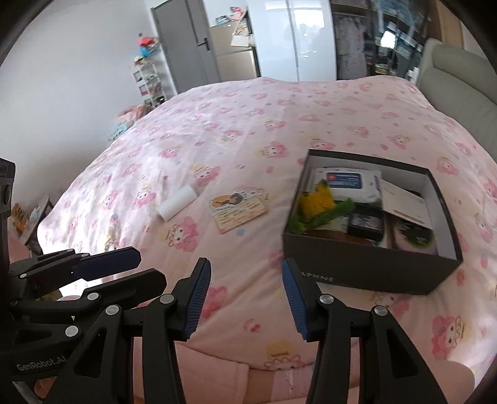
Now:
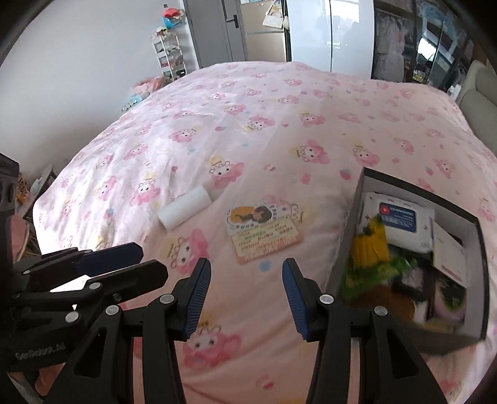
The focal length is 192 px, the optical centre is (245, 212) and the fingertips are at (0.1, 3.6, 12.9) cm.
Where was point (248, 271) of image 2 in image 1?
[228, 237]
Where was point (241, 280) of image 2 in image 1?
[223, 245]
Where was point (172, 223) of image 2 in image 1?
[169, 215]
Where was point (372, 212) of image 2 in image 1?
[319, 180]
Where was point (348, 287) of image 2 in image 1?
[300, 231]
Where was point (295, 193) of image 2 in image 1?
[261, 181]
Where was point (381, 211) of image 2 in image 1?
[328, 178]
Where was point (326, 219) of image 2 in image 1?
[287, 195]
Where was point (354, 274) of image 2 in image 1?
[306, 223]
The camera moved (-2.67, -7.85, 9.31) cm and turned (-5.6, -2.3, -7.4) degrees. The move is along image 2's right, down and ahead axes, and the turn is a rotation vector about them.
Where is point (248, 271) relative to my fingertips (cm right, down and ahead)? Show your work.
In image 1: (228, 237)
Lens distortion: small
Without the rotation = (228, 237) rotated by (5.6, 2.3, 7.4) degrees = (234, 216)
Parallax in y = 216 − 271 = -55 px
Pixels from centre = 216 − 212 = 4 px
Depth = (focal length × move down − pixels from centre × move ahead) ÷ parallax = (192 × (-7.85) − 4 × 9.31) ÷ (-55) = (-1507.2 − 37.24) ÷ (-55) = -1544.44 ÷ (-55) = 28.1 cm
Right of the camera ≈ 0.4 cm
Down from the camera ≈ 8.9 cm
Offset = (right, down, depth) − fingertips = (0.4, 8.9, 28.1) − (0.1, 3.6, 12.9) = (0.3, 5.3, 15.2) cm
Between the fingers? no
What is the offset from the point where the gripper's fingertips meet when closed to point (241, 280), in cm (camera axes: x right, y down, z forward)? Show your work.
In image 1: (223, 245)
Lens distortion: small
Without the rotation = (223, 245) rotated by (5.6, 2.3, 7.4) degrees = (228, 223)
Parallax in y = 223 − 280 = -57 px
Pixels from centre = 223 − 212 = 11 px
Depth = (focal length × move down − pixels from centre × move ahead) ÷ parallax = (192 × (-7.85) − 11 × 9.31) ÷ (-57) = (-1507.2 − 102.41) ÷ (-57) = -1609.61 ÷ (-57) = 28.2 cm
Right of the camera ≈ -0.7 cm
Down from the camera ≈ 10.5 cm
Offset = (right, down, depth) − fingertips = (-0.7, 10.5, 28.2) − (0.1, 3.6, 12.9) = (-0.8, 6.9, 15.3) cm
Between the fingers? no
